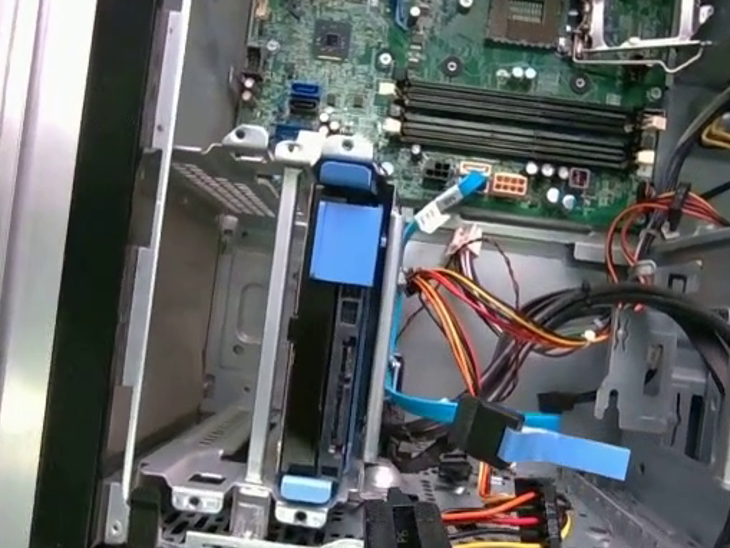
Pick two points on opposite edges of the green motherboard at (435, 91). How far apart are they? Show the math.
True span ≈ 24.1 cm
Endpoints: (244, 91), (663, 91)
Span in the image = 663 − 244 = 419 px
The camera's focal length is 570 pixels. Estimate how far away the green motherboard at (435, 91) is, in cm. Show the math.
Distance = focal length × true span / span in the image = 570 × 24.1 / 419 = 32.8 cm
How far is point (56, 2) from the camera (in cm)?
35.0
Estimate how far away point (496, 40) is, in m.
0.326
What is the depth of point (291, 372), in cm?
19.3
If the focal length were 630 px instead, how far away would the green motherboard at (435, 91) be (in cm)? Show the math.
Distance = focal length × true span / span in the image = 630 × 24.1 / 419 = 36.2 cm
